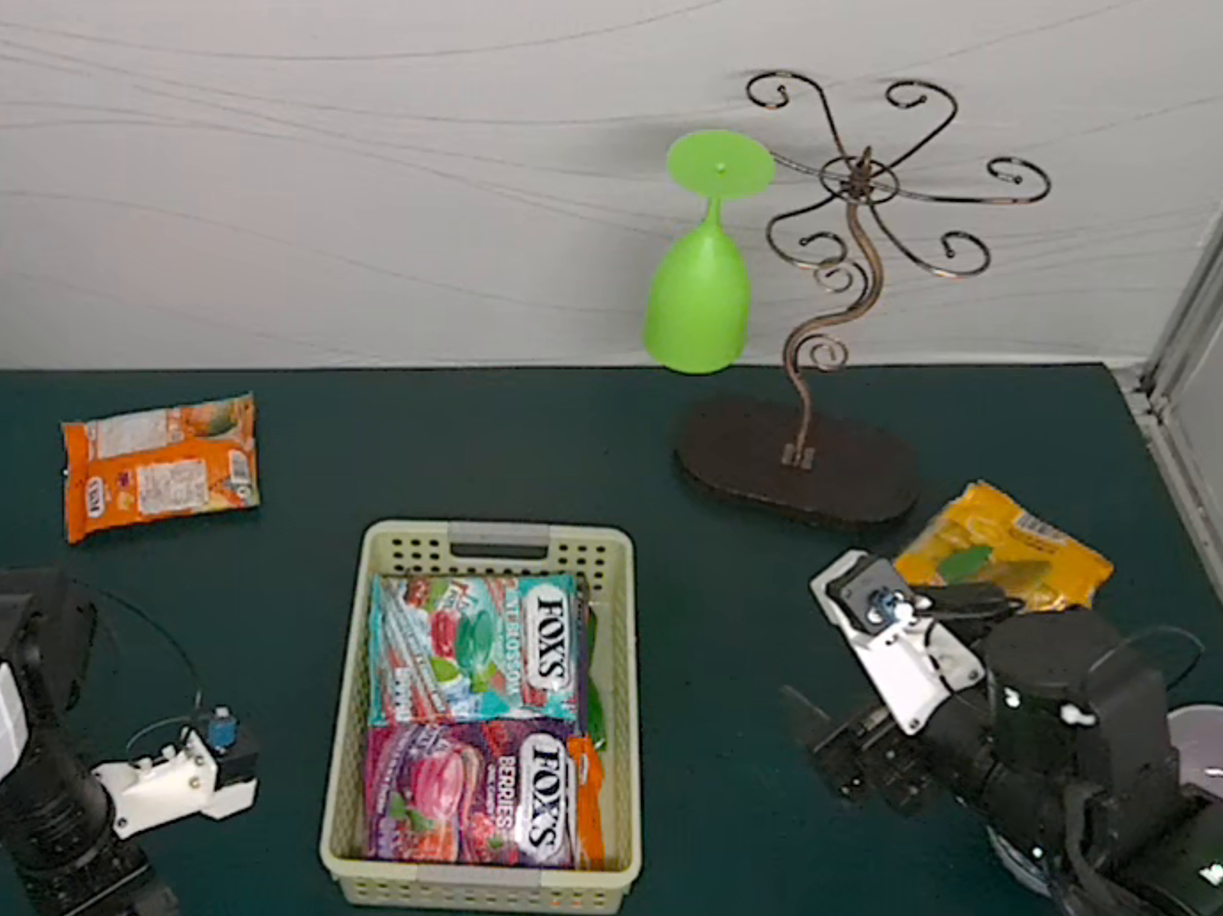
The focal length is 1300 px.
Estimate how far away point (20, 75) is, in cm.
102.2
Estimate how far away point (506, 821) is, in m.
0.90
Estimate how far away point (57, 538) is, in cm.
112.1
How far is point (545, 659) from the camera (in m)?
0.95
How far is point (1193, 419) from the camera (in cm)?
127.3
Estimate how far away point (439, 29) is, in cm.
98.7
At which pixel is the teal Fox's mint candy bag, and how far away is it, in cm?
(448, 648), 97.0 cm
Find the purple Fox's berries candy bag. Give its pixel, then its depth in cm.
(481, 792), 90.7 cm
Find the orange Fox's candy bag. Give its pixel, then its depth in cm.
(130, 465), 114.7 cm
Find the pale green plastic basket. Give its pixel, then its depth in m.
(485, 714), 0.942 m
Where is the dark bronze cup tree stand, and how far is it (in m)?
(787, 464), 1.174 m
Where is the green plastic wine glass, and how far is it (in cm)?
(694, 309), 97.7 cm
